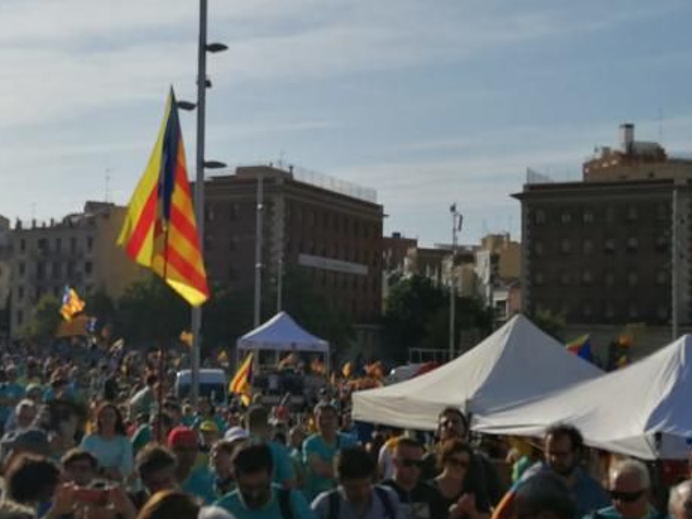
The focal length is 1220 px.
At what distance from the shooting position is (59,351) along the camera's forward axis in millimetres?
62002

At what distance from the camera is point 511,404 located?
1399 centimetres

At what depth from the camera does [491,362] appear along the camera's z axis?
14.9 meters

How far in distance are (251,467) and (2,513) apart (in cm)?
203

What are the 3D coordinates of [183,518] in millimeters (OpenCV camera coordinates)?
(-640, 1021, 4780)

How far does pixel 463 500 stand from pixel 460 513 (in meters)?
0.10

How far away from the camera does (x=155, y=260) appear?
51.3 ft

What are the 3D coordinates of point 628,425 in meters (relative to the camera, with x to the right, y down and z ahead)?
(2.59, 1.53, 11.46)

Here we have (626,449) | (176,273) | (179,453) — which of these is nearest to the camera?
(179,453)

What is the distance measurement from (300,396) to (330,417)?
730 inches

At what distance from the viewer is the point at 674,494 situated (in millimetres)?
6134

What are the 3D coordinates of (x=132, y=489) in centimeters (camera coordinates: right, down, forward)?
(-160, 173, 907)

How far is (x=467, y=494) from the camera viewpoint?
25.8ft

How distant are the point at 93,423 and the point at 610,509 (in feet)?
19.4

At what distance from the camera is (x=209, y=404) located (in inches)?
848

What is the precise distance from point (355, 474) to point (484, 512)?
1.62 metres

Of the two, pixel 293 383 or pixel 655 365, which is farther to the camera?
pixel 293 383

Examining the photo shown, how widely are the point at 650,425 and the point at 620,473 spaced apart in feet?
15.8

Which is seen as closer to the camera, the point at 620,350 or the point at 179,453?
the point at 179,453

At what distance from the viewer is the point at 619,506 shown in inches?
257

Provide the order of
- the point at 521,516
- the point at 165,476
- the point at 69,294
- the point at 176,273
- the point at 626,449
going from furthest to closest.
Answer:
the point at 69,294 → the point at 176,273 → the point at 626,449 → the point at 165,476 → the point at 521,516

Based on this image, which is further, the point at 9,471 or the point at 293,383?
the point at 293,383

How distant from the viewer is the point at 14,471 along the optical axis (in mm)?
5606
